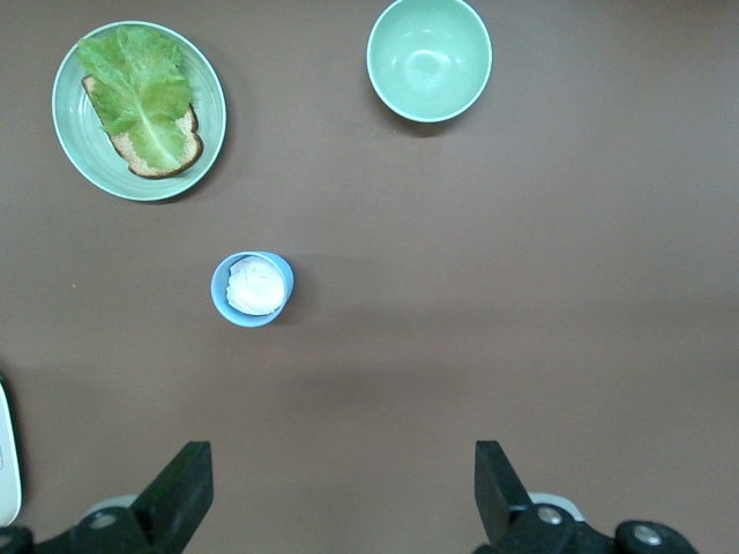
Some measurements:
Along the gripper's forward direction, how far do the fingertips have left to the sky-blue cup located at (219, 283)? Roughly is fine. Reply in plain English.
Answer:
To be level with the sky-blue cup located at (219, 283), the gripper must still advance 12 in.
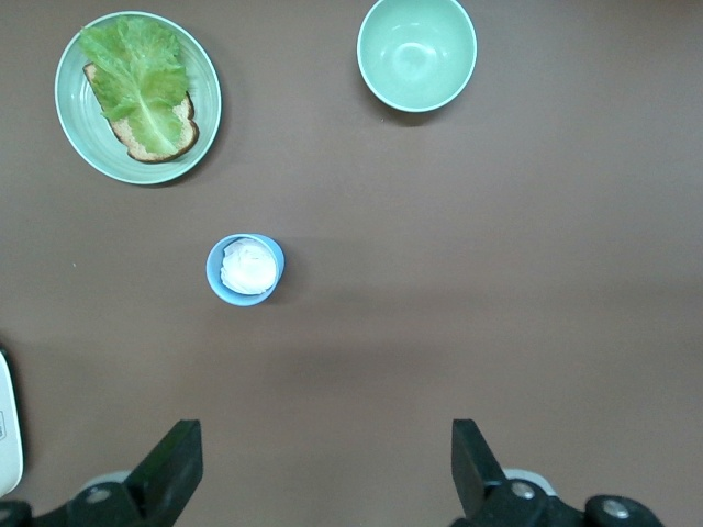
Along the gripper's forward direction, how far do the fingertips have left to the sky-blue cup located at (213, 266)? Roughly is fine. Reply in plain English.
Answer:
To be level with the sky-blue cup located at (213, 266), the gripper must still advance 12 in.
